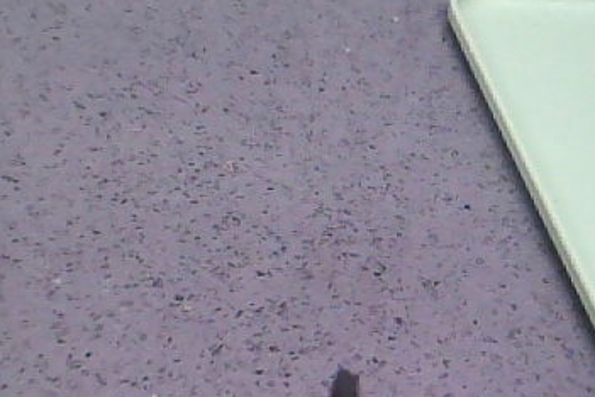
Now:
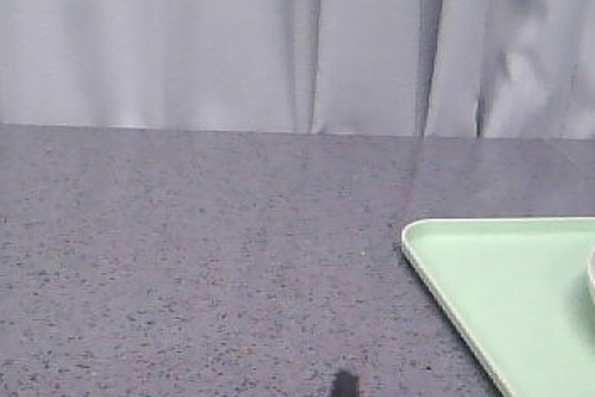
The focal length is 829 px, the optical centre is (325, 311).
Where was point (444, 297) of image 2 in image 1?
[499, 101]
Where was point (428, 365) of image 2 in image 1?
[467, 202]
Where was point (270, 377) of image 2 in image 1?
[260, 211]
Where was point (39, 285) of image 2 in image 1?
out of view
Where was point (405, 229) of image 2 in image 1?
out of view
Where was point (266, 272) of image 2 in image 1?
[268, 43]
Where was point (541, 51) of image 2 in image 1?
out of view
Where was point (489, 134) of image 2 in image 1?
out of view
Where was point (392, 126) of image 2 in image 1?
out of view
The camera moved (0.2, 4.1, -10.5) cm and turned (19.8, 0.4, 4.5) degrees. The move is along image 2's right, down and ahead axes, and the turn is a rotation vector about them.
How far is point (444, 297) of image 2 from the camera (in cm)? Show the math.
In image 1: (499, 101)
Lens distortion: small
Corrected for the turn = (499, 101) rotated by (-19.8, -0.4, -4.5) degrees = (483, 380)
Parallax in y = 380 - 297 = 83 px
Pixels from centre = 380 - 311 = 69 px
Depth = (focal length * move down - pixels from centre * move ahead) / parallax = (829 * 4.1 - 69 * (-10.5)) / 83 = (3398.9 - (-724.5)) / 83 = 4123.4 / 83 = 49.7 cm
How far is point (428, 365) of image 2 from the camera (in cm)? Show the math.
In image 1: (467, 202)
Lens distortion: small
Corrected for the turn = (467, 202) rotated by (-19.8, -0.4, -4.5) degrees = (465, 481)
Parallax in y = 481 - 365 = 116 px
Pixels from centre = 481 - 311 = 170 px
Depth = (focal length * move down - pixels from centre * move ahead) / parallax = (829 * 4.1 - 170 * (-10.5)) / 116 = (3398.9 - (-1785)) / 116 = 5183.9 / 116 = 44.7 cm
